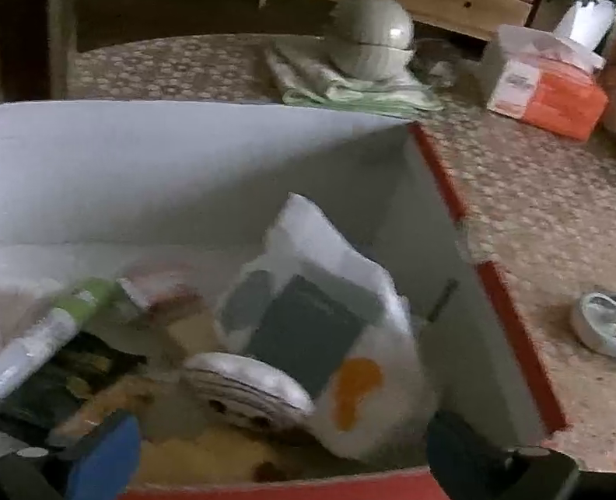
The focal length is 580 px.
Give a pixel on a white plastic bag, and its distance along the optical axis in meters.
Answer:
(344,324), 0.258 meters

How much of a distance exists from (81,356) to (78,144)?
4.69 inches

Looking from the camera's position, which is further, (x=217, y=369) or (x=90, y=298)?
(x=90, y=298)

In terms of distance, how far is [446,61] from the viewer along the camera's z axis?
2.012ft

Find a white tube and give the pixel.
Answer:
(33, 347)

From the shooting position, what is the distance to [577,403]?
0.355 meters

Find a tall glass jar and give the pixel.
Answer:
(29, 5)

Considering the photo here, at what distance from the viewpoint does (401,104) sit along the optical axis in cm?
56.2

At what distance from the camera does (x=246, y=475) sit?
227 mm

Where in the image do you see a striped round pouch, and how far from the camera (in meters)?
(247, 394), 0.226 meters

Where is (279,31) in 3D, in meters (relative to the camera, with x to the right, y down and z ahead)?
(-0.083, -0.678, 1.718)

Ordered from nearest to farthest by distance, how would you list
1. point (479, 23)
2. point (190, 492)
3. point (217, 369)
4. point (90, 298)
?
point (190, 492)
point (217, 369)
point (90, 298)
point (479, 23)

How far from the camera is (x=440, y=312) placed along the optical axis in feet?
1.005

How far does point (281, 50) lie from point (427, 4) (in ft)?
4.107

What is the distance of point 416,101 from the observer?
0.575 m

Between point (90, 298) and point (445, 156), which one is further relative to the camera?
point (445, 156)

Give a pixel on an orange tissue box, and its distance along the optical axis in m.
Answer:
[547,82], 0.574 m

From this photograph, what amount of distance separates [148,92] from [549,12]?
5.149 ft

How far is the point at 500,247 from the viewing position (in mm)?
452

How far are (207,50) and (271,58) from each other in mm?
68

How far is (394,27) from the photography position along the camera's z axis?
1.762 ft

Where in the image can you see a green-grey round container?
[372, 36]

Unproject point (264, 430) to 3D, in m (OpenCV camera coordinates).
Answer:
(-0.018, 0.076, 0.238)
